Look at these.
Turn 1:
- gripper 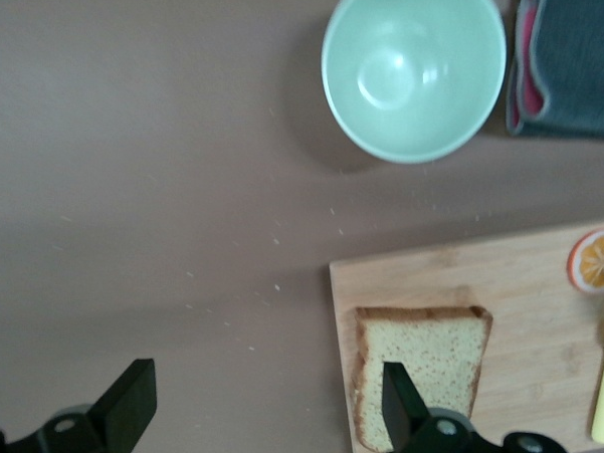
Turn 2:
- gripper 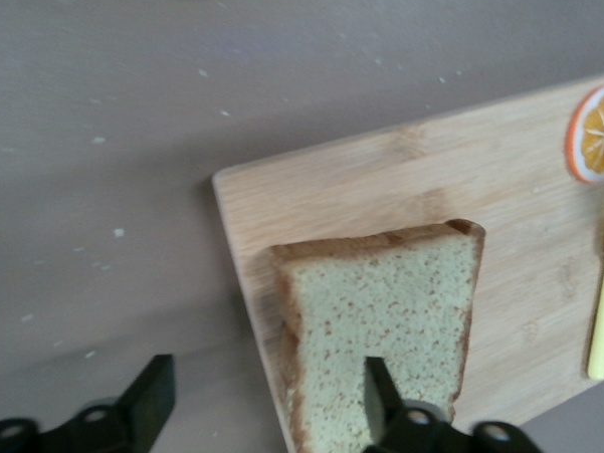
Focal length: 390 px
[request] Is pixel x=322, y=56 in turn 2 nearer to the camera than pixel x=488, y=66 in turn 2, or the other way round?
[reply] pixel x=322, y=56 in turn 2
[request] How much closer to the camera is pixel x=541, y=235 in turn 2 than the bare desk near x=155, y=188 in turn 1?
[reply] 6.3 centimetres
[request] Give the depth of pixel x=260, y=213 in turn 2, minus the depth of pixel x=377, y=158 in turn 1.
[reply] -13.4 centimetres
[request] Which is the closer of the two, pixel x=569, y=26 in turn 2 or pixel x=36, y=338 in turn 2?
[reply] pixel x=36, y=338 in turn 2
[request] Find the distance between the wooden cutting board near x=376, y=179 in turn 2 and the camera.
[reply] approximately 19.8 centimetres
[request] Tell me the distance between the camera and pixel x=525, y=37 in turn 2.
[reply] approximately 22.1 centimetres
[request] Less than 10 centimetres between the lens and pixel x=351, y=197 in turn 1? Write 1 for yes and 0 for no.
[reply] 0
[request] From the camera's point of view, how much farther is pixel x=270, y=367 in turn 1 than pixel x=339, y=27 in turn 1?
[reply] approximately 10.6 centimetres
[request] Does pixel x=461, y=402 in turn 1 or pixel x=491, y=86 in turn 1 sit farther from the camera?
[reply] pixel x=461, y=402 in turn 1
